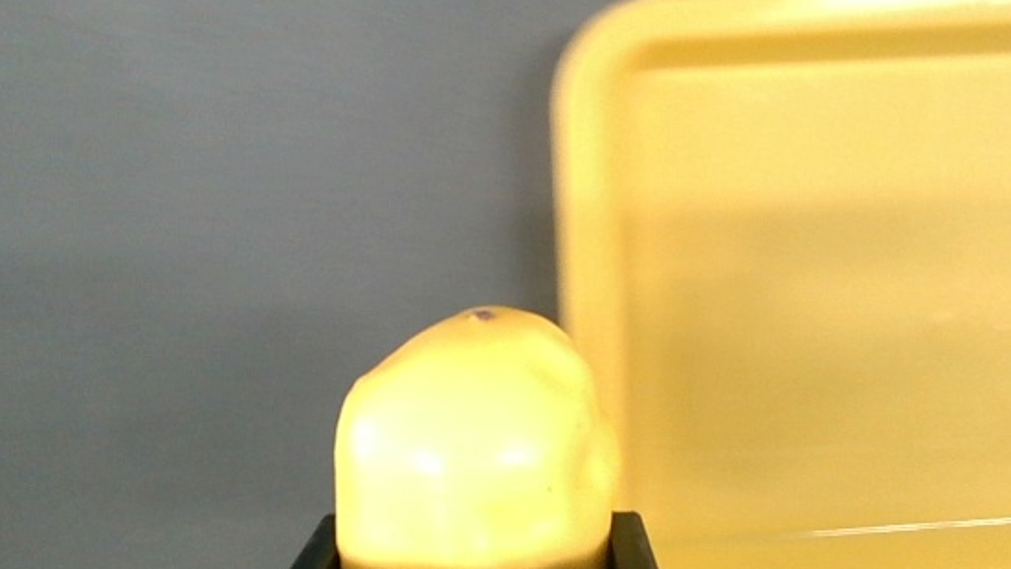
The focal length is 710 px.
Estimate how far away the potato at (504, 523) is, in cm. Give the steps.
Physical span ≈ 5.4 cm
Edges: (336, 523), (610, 523)
Span in pixels = 610 - 336 = 274 px
Depth = focal length · physical span / span in pixels = 710 · 5.4 / 274 = 14.0 cm
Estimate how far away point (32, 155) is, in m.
0.28
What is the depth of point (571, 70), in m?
0.25
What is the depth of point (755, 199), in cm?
29.1
